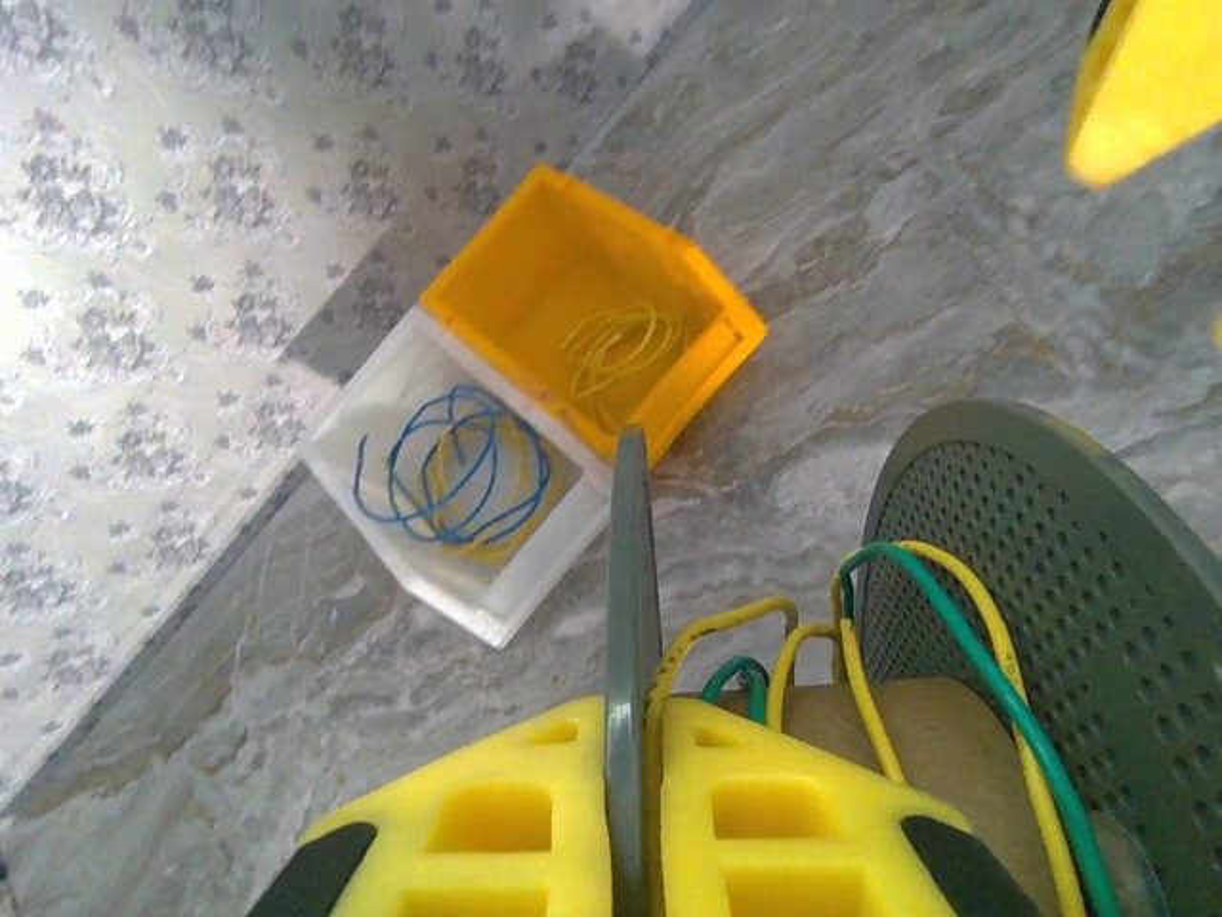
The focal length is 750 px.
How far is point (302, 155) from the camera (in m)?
0.464
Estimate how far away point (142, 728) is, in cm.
54.8
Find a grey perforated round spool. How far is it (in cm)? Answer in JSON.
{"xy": [1104, 587], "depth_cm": 10.2}
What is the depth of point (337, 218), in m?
0.500
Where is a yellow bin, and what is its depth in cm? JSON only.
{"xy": [600, 310], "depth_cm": 51.2}
